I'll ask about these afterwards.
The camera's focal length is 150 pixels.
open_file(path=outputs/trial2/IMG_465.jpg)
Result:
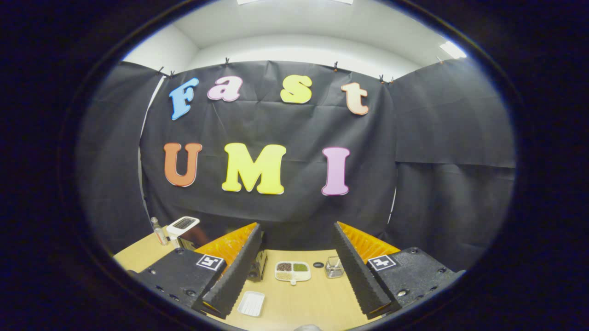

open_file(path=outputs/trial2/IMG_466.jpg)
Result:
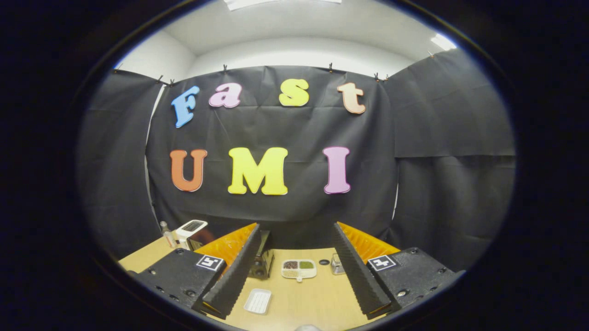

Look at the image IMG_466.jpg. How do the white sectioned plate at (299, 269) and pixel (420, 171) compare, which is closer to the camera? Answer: the white sectioned plate at (299, 269)
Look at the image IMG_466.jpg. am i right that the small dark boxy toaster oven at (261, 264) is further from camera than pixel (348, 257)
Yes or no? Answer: yes
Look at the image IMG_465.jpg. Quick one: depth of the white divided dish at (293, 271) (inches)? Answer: 19.9in
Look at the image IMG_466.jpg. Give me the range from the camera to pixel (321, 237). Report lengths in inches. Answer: 31.8in
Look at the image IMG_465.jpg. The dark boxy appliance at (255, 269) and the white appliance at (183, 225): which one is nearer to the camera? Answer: the dark boxy appliance
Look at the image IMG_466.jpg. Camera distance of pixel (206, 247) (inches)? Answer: 3.2in
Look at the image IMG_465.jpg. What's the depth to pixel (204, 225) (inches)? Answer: 27.9in
